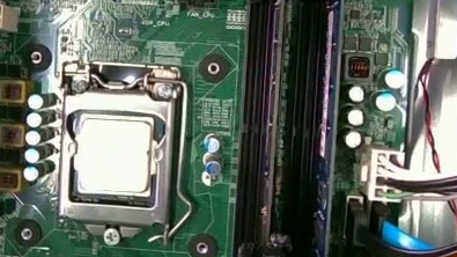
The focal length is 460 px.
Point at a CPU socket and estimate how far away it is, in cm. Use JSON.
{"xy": [119, 120], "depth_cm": 18.7}
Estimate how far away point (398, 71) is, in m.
0.184
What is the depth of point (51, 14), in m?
0.194
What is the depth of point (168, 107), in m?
0.188
